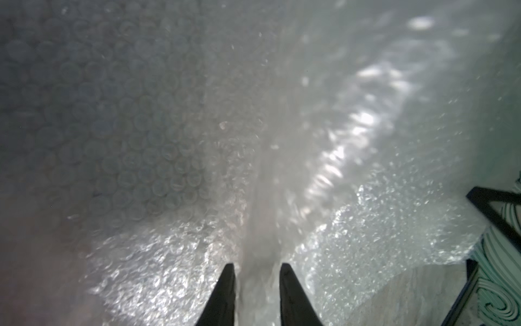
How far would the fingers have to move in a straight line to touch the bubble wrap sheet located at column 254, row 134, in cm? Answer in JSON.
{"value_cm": 8.3}
